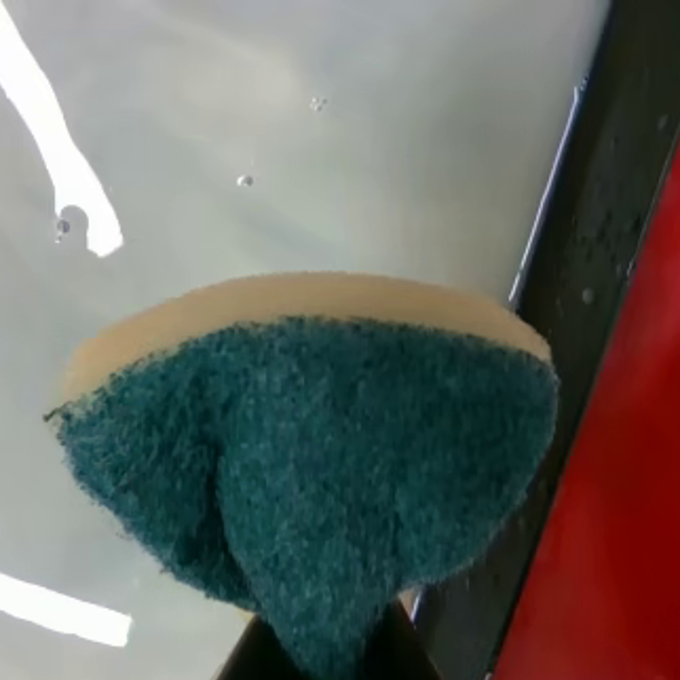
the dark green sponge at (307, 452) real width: 0.040 metres
